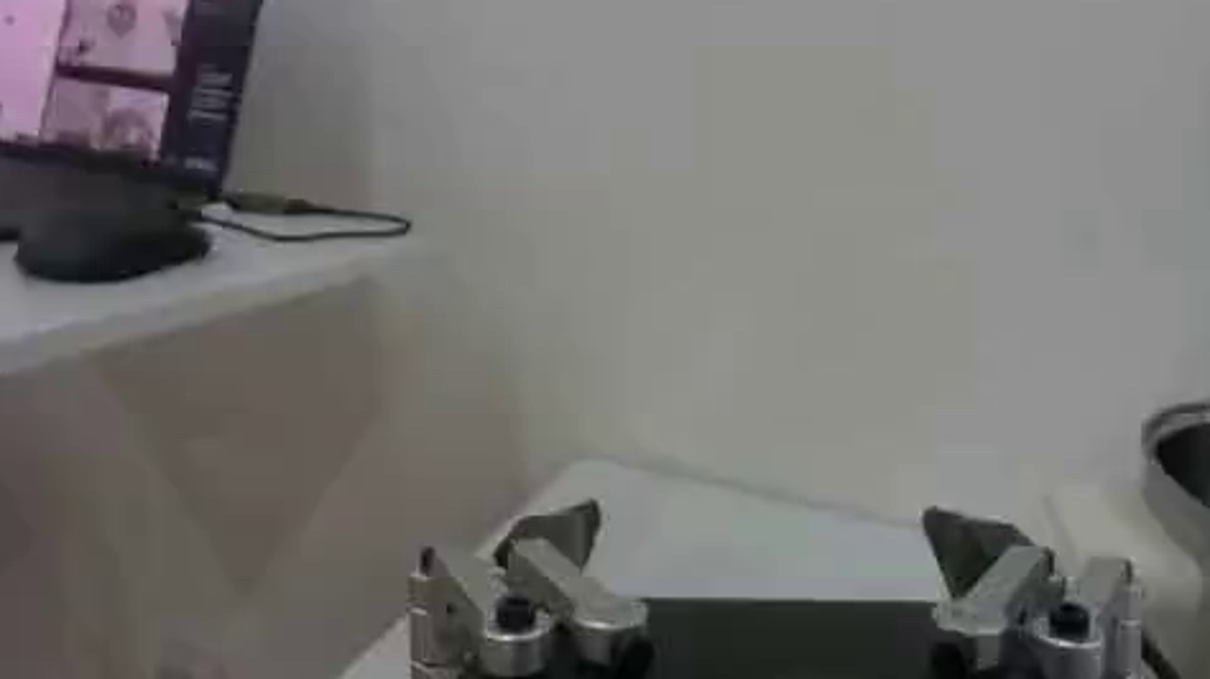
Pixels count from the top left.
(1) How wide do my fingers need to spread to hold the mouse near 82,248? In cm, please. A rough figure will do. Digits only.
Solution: 4
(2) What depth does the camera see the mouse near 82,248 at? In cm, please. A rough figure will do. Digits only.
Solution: 49
